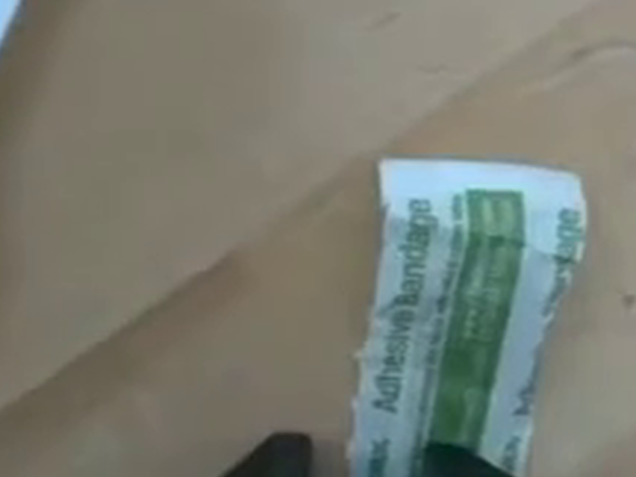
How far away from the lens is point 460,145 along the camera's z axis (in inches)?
3.75

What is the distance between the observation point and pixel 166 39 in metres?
0.087

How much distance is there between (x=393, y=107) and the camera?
9.3 cm

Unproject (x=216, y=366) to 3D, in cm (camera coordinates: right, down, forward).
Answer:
(-1.0, 1.3, 9.6)

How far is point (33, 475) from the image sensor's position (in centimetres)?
9.5

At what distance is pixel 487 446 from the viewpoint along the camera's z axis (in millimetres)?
105

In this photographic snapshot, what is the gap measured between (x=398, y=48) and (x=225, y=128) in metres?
0.018

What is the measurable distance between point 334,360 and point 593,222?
30 millimetres

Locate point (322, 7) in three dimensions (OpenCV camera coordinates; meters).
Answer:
(0.000, -0.021, 0.089)

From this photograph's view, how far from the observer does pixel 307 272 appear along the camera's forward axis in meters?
0.096

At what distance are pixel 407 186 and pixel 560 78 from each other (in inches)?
0.71

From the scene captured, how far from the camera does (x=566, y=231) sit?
10.0cm

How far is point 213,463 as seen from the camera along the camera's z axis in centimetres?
9.9

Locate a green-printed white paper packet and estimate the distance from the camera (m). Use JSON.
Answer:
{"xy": [454, 354], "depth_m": 0.101}

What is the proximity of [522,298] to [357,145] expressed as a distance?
2.4 centimetres
